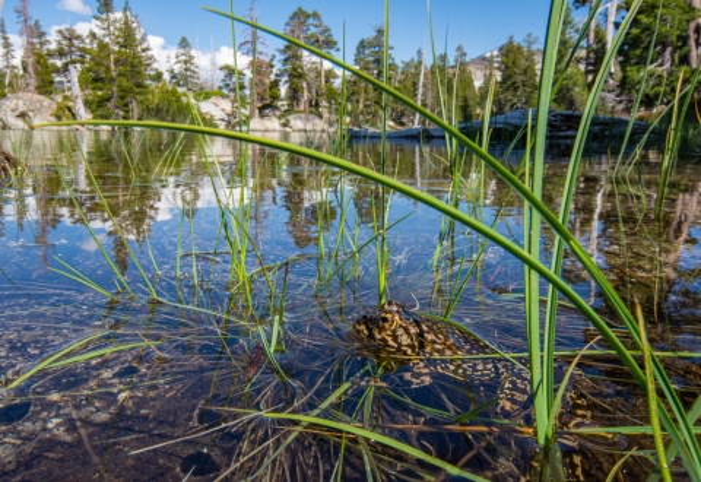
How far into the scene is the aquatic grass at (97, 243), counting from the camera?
About 45.3 cm.
